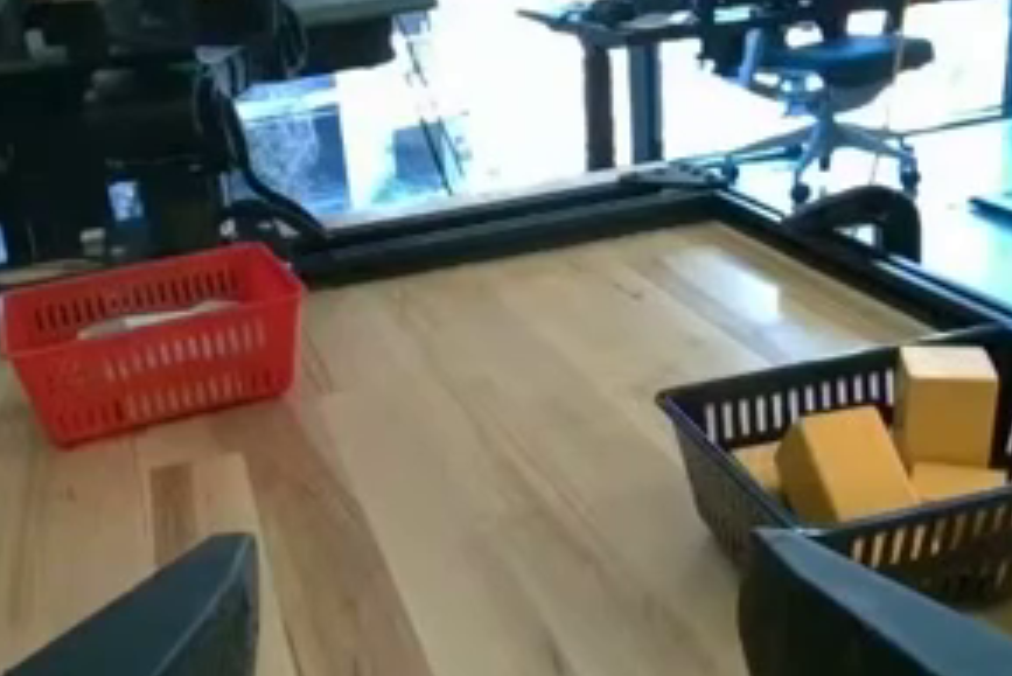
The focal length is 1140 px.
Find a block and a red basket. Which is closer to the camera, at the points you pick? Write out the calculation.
Block: pixel (849, 485), depth ~ 37.7 cm
Red basket: pixel (187, 366), depth ~ 58.4 cm
Depths: 37.7 < 58.4
Closer: block
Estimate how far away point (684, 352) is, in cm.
60.8
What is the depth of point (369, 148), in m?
3.267
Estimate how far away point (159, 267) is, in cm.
66.2
